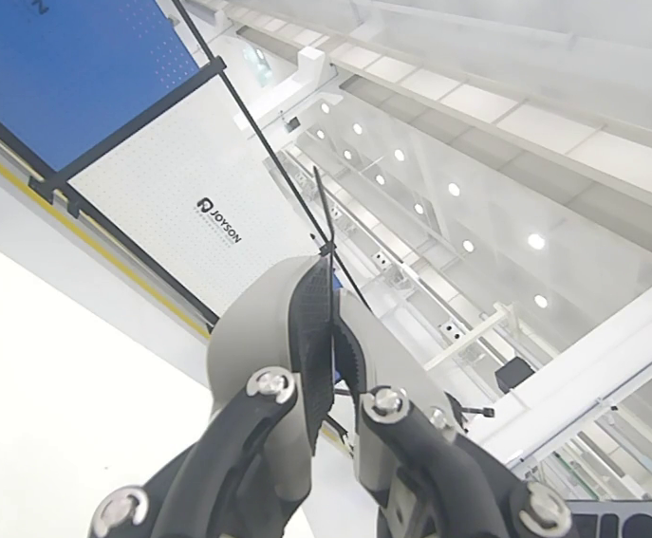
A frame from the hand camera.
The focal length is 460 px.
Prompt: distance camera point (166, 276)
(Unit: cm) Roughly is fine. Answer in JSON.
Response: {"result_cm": 268}

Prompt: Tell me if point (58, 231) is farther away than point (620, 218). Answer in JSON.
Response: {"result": false}

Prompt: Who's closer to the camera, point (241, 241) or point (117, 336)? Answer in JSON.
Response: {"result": "point (117, 336)"}

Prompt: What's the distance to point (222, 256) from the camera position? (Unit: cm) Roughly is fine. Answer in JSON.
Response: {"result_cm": 277}

